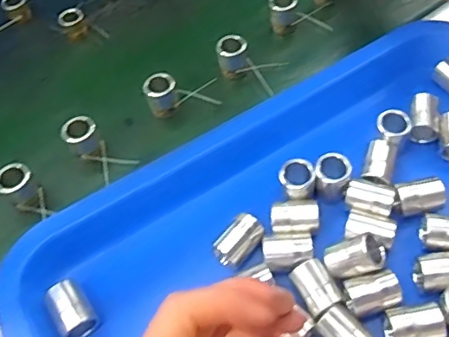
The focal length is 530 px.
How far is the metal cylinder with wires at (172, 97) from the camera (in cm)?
42.2
